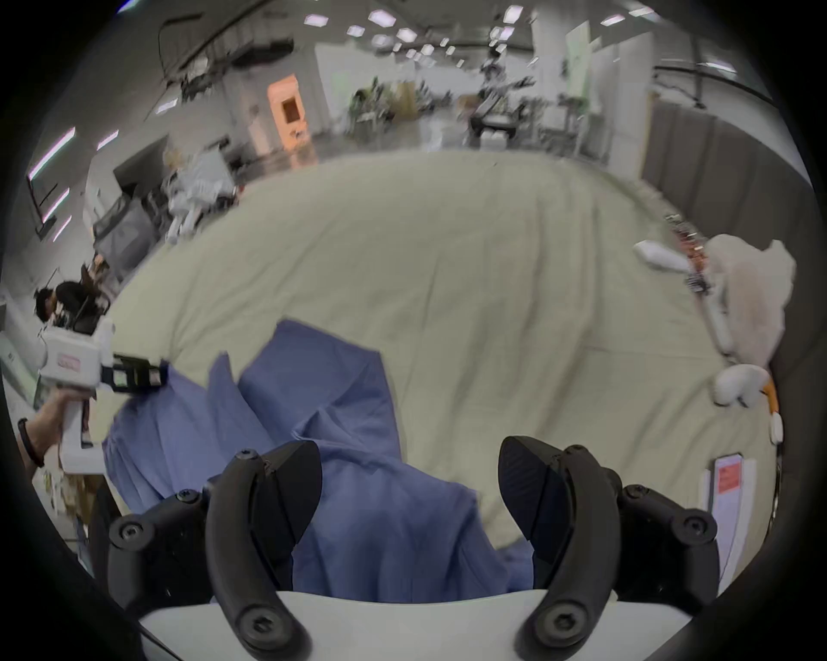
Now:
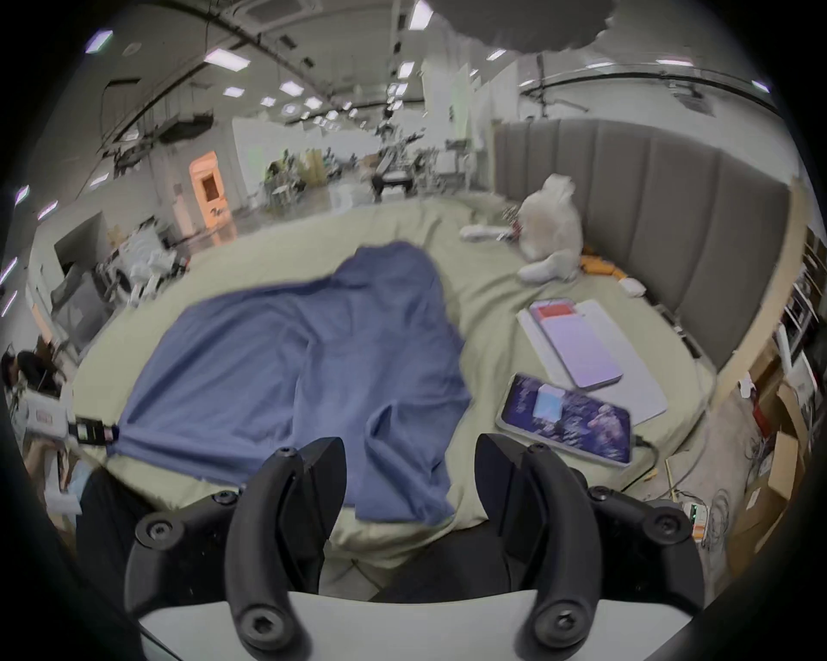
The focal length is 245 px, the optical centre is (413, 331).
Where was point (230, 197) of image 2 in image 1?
[311, 121]
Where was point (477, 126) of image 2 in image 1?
[596, 88]
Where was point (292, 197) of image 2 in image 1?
[378, 127]
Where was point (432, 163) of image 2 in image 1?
[538, 115]
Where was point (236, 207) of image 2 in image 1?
[317, 131]
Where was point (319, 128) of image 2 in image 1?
[412, 61]
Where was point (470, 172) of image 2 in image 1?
[581, 135]
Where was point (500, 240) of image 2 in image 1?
[683, 282]
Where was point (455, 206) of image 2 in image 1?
[607, 186]
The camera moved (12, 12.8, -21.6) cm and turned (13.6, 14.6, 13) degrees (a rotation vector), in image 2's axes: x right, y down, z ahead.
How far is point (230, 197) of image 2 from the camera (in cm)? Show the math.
Same point in image 1: (311, 121)
Lens distortion: too large to triangulate
Estimated depth ≈ 488.0 cm
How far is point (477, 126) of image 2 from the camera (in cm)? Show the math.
Same point in image 1: (596, 88)
Lens distortion: too large to triangulate
Estimated depth ≈ 272.9 cm
